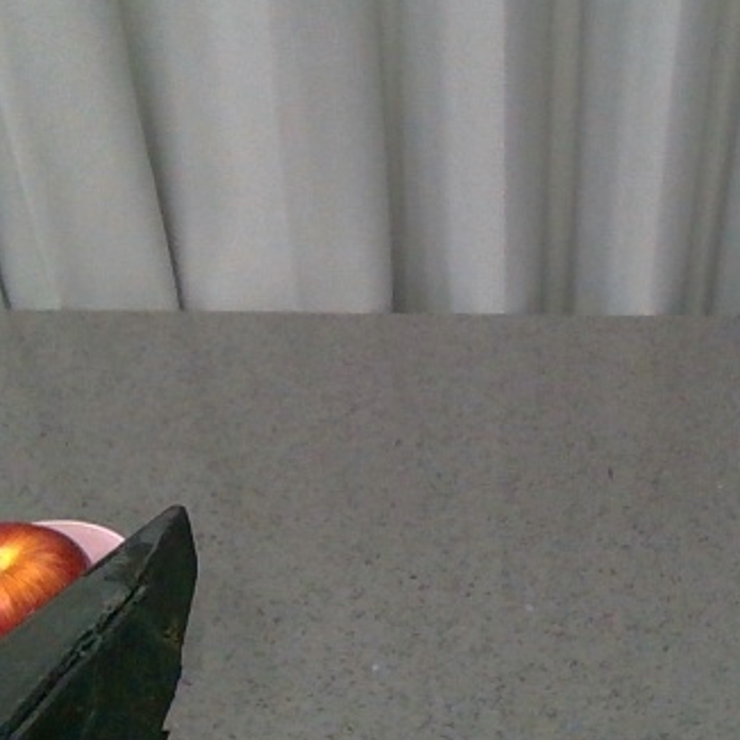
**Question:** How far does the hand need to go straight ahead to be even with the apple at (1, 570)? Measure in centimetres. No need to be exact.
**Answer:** around 20 cm

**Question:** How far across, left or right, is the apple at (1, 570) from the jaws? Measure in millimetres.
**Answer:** 205 mm left

